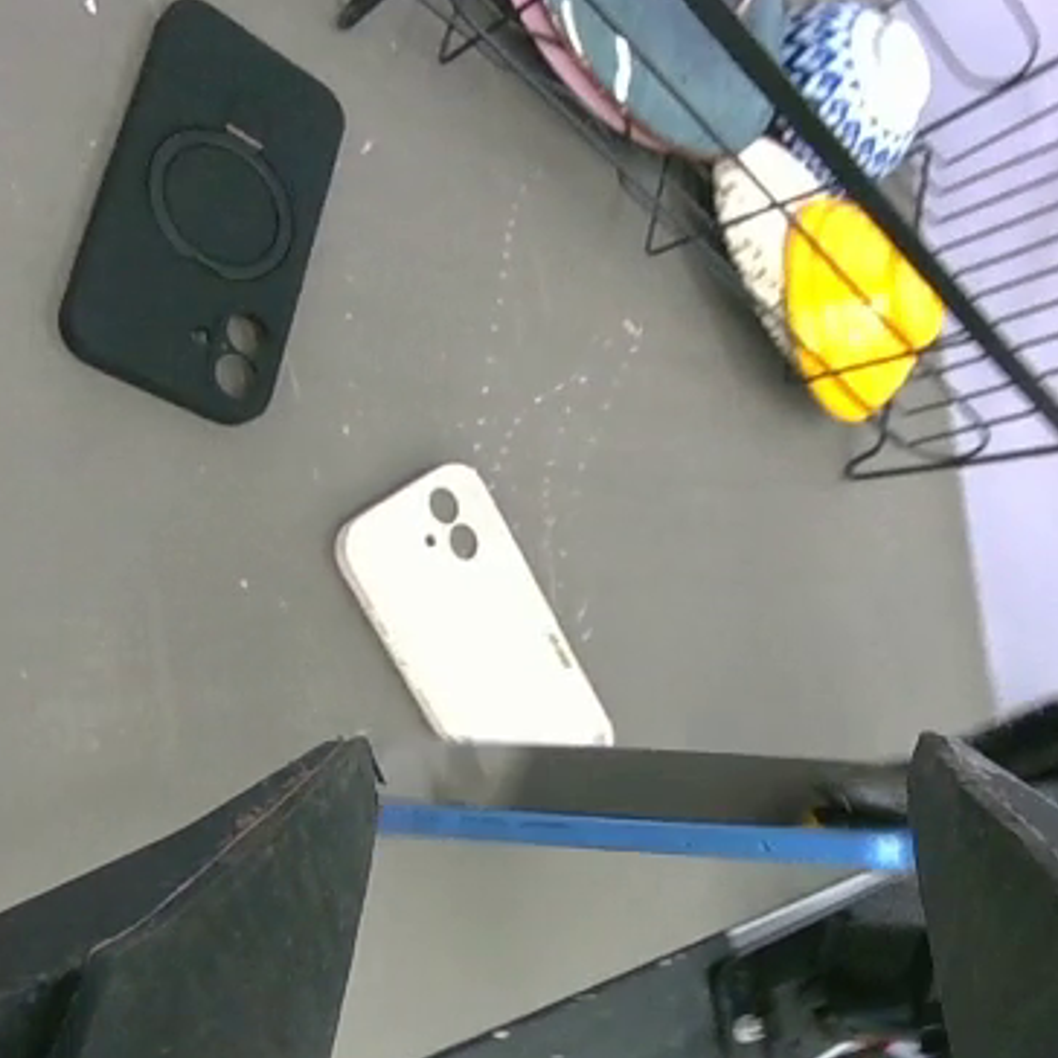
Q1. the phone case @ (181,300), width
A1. 7.6 cm

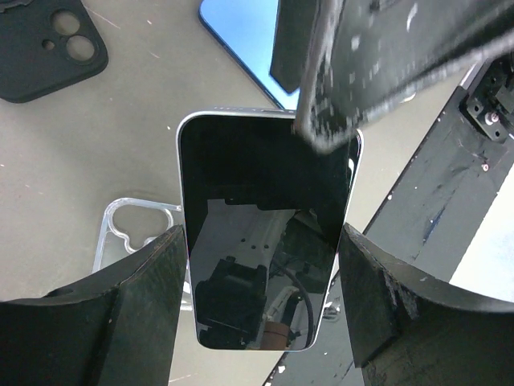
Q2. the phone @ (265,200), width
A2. 6.7 cm

